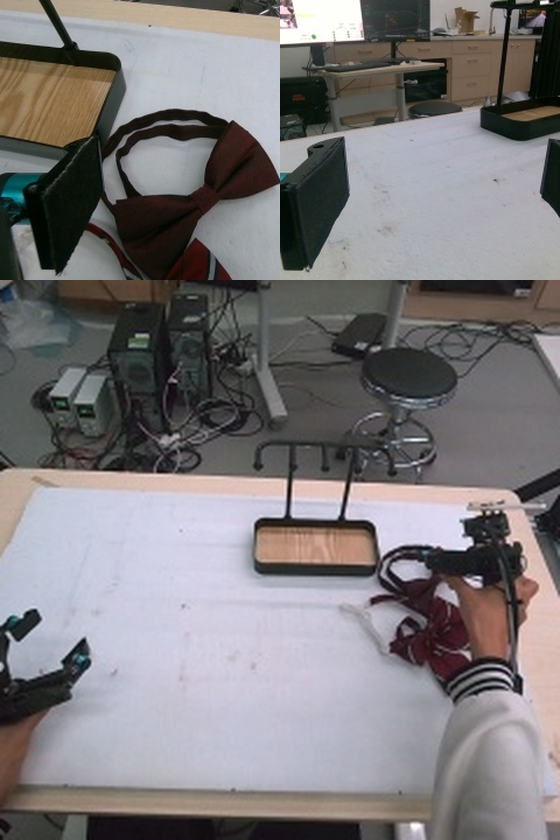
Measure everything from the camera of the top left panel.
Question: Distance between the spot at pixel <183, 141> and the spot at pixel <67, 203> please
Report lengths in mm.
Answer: Best guess: 146 mm.

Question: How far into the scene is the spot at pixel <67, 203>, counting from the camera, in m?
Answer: I'd estimate 0.076 m.

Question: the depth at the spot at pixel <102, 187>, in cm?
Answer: Somewhere near 10.2 cm.

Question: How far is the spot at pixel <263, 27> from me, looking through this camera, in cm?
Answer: That's 29.3 cm.

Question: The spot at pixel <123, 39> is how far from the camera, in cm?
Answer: 28.3 cm or so.

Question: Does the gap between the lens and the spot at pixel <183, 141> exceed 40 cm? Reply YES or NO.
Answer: NO.

